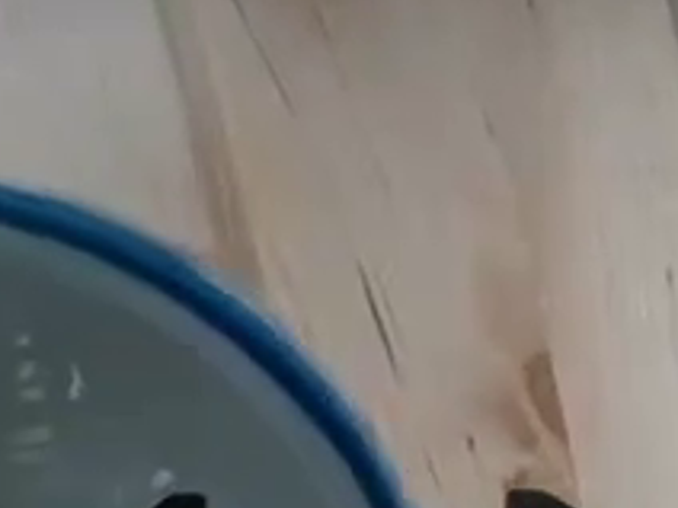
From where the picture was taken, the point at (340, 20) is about 0.17 metres away.
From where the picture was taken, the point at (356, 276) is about 0.17 metres away.
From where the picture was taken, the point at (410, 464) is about 0.18 metres away.
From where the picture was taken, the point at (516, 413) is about 0.18 metres away.
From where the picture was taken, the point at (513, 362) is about 0.18 metres away.
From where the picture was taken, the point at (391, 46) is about 0.17 metres away.
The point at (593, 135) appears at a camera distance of 0.18 metres.
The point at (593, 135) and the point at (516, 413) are 0.05 metres apart.
